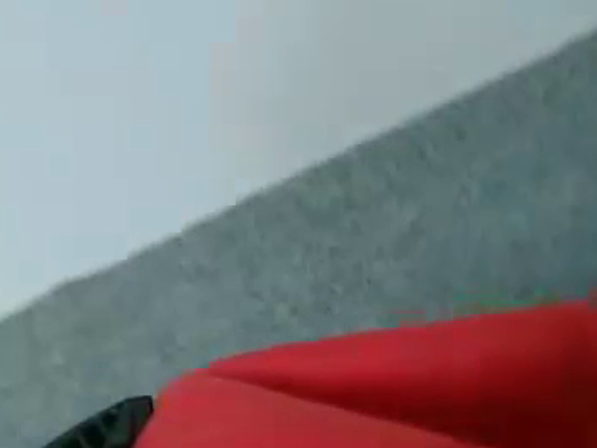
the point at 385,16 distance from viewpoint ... 50.4cm.
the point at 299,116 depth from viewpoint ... 52.3cm.
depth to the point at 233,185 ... 53.6cm.
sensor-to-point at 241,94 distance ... 50.2cm.
